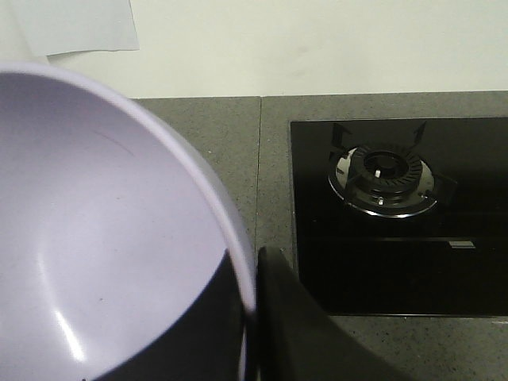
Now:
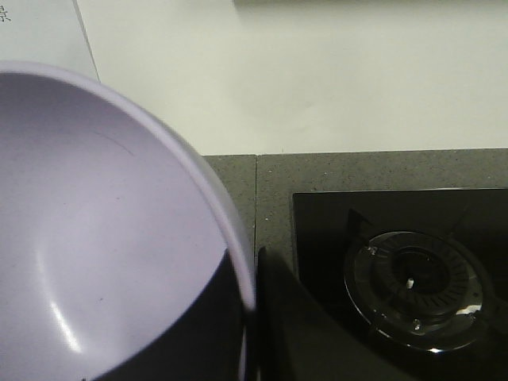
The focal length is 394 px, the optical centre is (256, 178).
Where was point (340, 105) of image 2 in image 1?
[330, 51]
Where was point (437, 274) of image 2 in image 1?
[399, 167]
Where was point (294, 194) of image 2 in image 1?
[291, 123]
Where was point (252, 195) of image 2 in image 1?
[257, 124]
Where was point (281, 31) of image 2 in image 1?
out of view
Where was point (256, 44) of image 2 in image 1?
out of view
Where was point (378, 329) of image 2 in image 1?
[350, 204]
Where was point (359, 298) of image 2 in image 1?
[338, 184]
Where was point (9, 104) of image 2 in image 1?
moved
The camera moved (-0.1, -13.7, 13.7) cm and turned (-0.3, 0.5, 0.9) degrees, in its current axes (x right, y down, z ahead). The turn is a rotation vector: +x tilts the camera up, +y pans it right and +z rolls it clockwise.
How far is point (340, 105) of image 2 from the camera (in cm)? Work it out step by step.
Match in image 1: (330, 51)
Lens distortion: small
With the camera's turn undone = (330, 51) rotated by (0.3, -0.5, -0.9) degrees = (325, 48)
Shift in y = 48 - 105 = -57 px
Pixels from centre = 48 - 178 = -130 px
Depth = (focal length × move down - pixels from centre × move ahead) / shift = (394 × (-13.7) - (-130) × 13.7) / (-57) = (-5397.8 - (-1781)) / (-57) = -3616.8 / (-57) = 63.5 cm
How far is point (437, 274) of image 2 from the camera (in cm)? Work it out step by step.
Match in image 1: (399, 167)
Lens distortion: small
With the camera's turn undone = (399, 167) rotated by (0.3, -0.5, -0.9) degrees = (395, 163)
Shift in y = 163 - 274 = -111 px
Pixels from centre = 163 - 178 = -15 px
Depth = (focal length × move down - pixels from centre × move ahead) / shift = (394 × (-13.7) - (-15) × 13.7) / (-111) = (-5397.8 - (-205.5)) / (-111) = -5192.3 / (-111) = 46.8 cm
